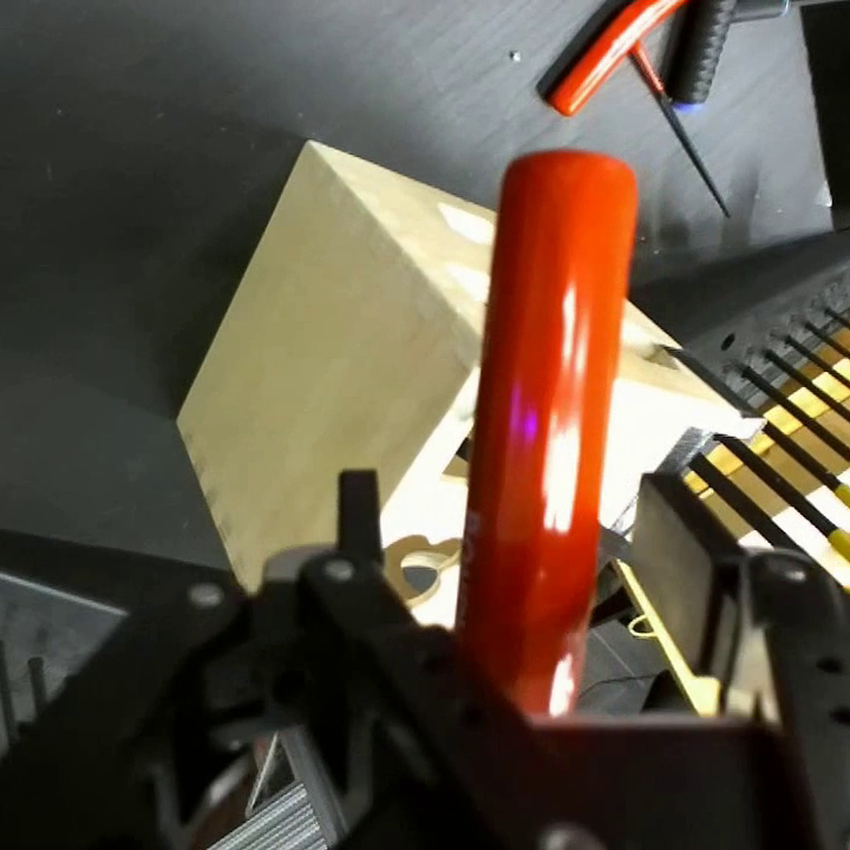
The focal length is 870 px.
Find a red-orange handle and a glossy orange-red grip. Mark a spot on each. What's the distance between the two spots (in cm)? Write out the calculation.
Red-orange handle: at (622, 37), depth ≈ 34.1 cm
Glossy orange-red grip: at (564, 237), depth ≈ 11.5 cm
Difference across the image ≈ 15.0 cm
Depth difference = 34.1 - 11.5 = 22.6 cm
Straight-line distance = √(difference across the image² + depth difference²) = √(15.0² + 22.6²) = 27.1 cm
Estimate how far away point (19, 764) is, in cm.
8.7
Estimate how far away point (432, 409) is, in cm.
24.7
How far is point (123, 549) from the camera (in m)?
0.433
